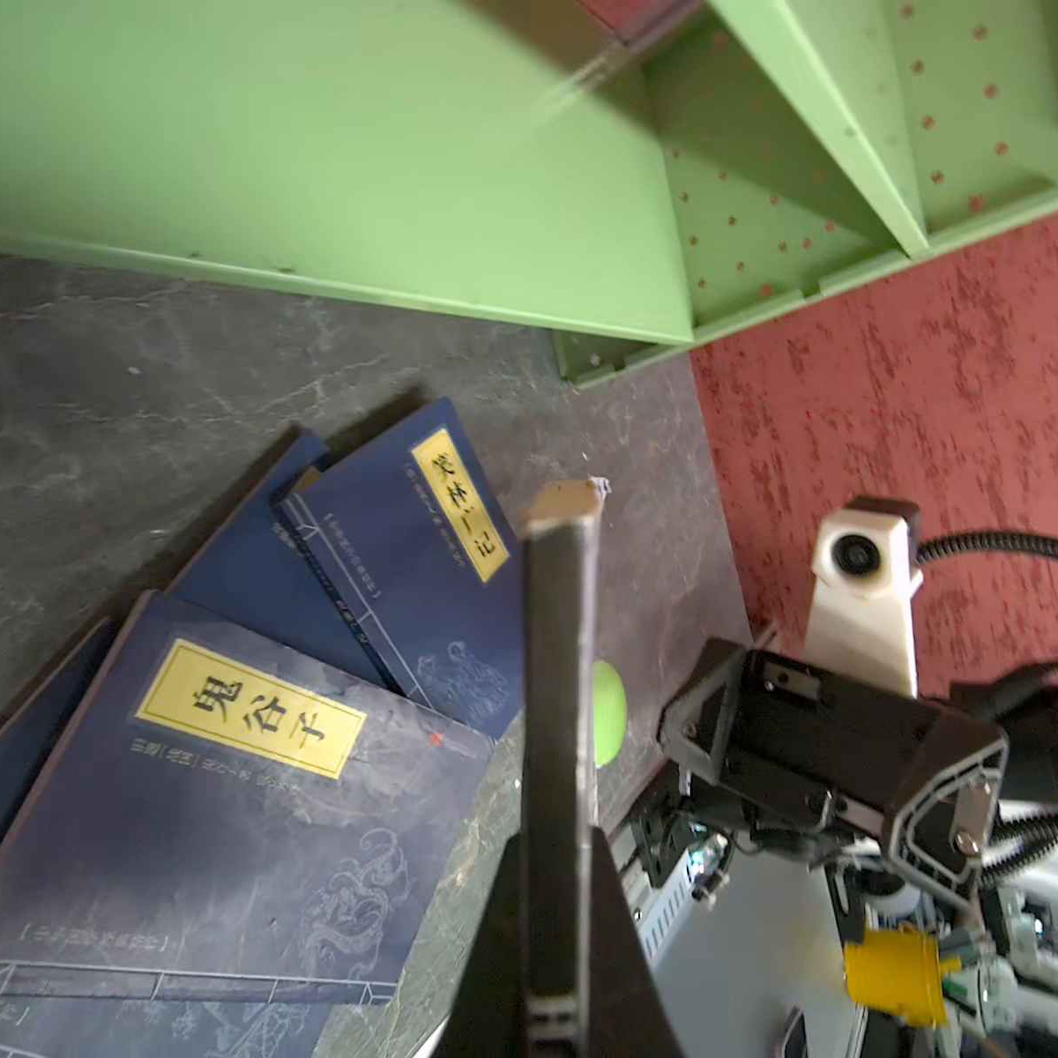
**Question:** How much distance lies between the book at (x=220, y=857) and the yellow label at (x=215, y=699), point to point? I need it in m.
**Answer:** 0.061

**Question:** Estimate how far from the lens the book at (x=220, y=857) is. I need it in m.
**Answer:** 0.245

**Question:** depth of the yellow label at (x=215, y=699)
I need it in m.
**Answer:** 0.246

